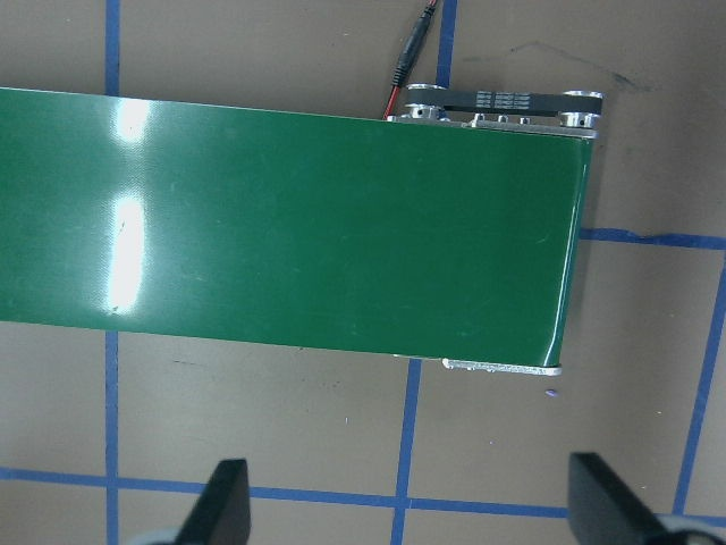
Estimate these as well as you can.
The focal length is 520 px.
Query: Estimate, in the real 3D scene, the distance from the belt at (284, 216) to the surface at (670, 142). (in cm)
Result: 29.5 cm
Query: Any idea how far the surface at (598, 50) is from the surface at (509, 82), in cm?
Result: Looks like 6.8 cm.
Query: What's the camera depth reading for the belt at (284, 216), in cm?
Result: Depth: 34.0 cm.
